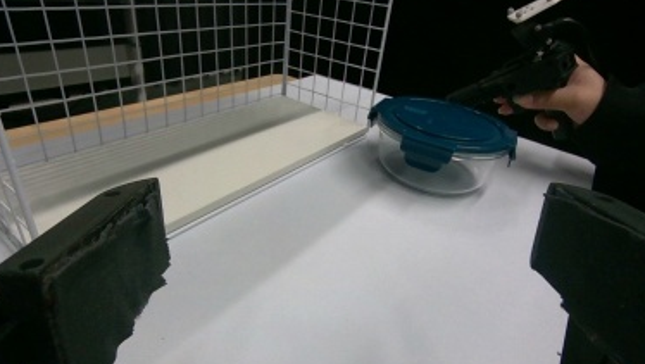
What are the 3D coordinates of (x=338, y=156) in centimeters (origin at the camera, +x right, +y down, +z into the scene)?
(2.0, -3.2, 45.9)

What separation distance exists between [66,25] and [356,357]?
1.407 feet

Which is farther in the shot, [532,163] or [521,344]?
[532,163]

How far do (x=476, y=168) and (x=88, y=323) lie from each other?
1.553 feet

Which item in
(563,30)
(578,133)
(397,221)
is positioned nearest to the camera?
(397,221)

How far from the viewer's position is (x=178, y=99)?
52.7cm

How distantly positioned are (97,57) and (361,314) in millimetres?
393

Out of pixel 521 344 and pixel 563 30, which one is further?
pixel 563 30

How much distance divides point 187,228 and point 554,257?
27.4 cm

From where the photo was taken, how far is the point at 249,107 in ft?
1.717

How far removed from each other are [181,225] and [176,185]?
0.049 m

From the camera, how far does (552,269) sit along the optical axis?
0.276ft

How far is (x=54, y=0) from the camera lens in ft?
1.236

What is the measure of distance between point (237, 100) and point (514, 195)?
0.395m

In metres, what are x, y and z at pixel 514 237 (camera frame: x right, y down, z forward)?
(0.181, 0.052, 0.356)

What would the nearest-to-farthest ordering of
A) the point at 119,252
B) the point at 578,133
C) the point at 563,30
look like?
the point at 119,252 < the point at 563,30 < the point at 578,133

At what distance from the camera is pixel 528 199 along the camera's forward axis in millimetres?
424

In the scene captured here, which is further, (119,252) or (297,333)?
(297,333)

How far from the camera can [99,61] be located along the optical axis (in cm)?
41.4

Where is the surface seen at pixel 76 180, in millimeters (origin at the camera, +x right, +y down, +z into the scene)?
(-214, -2, 319)

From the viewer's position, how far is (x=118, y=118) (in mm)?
455

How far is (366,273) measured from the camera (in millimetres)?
288

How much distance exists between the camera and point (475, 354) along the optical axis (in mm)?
237
